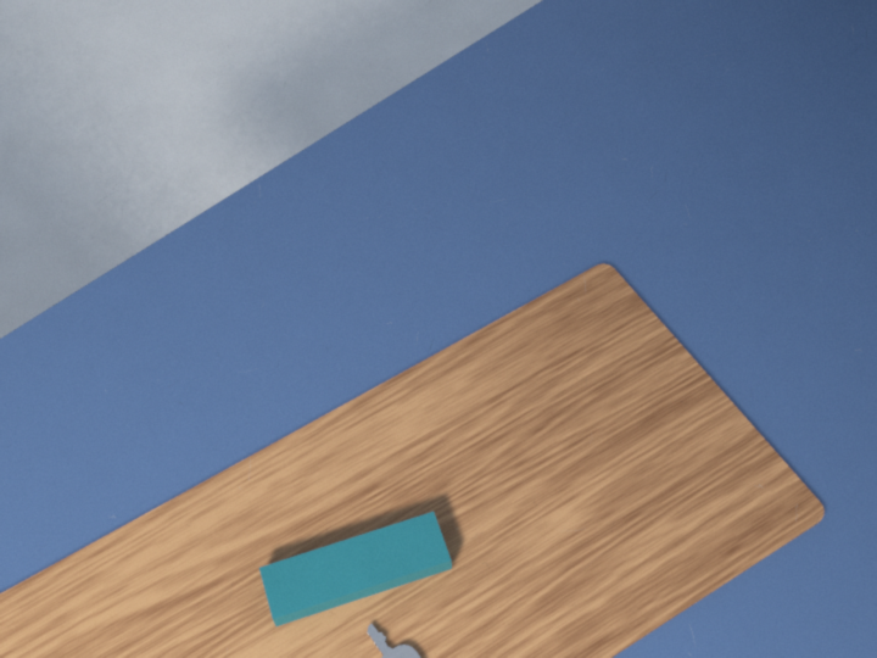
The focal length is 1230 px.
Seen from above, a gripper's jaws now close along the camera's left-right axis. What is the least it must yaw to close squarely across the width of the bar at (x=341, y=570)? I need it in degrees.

76°

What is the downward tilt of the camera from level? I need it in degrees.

57°

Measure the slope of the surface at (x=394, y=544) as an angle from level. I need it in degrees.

0°

